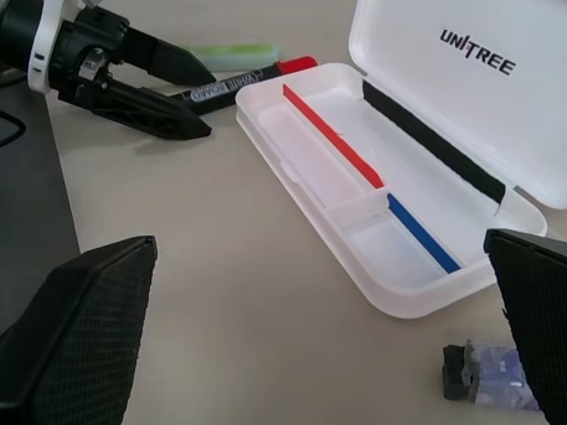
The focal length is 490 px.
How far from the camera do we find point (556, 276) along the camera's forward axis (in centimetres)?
7.7

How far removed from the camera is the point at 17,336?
2.45 inches

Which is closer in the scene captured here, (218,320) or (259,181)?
(218,320)

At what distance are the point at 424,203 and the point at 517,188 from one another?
0.162 ft

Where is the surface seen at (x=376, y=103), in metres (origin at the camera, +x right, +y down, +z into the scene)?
(0.058, -0.068, 0.304)

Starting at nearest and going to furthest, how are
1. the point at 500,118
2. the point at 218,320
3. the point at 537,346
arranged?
the point at 537,346 → the point at 218,320 → the point at 500,118

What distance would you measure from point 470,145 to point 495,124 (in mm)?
17

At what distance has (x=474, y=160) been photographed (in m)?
0.237

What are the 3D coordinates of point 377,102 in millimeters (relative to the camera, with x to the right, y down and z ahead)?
(58, -68, 302)

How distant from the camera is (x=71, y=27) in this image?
0.963ft

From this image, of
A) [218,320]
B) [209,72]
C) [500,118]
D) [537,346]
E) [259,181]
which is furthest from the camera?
[209,72]

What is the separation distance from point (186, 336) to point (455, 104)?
0.584ft

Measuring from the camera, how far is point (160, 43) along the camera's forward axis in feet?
1.176

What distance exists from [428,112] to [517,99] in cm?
5.7

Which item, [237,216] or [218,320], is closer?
[218,320]

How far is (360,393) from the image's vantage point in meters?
0.174

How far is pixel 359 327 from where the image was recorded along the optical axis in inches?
7.65

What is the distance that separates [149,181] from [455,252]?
0.170 metres

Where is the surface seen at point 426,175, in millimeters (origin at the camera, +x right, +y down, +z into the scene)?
(75, -20, 257)

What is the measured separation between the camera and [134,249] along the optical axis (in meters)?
0.092

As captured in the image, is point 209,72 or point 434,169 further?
point 209,72

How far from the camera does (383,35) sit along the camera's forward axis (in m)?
0.300

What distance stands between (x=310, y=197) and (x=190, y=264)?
0.064m
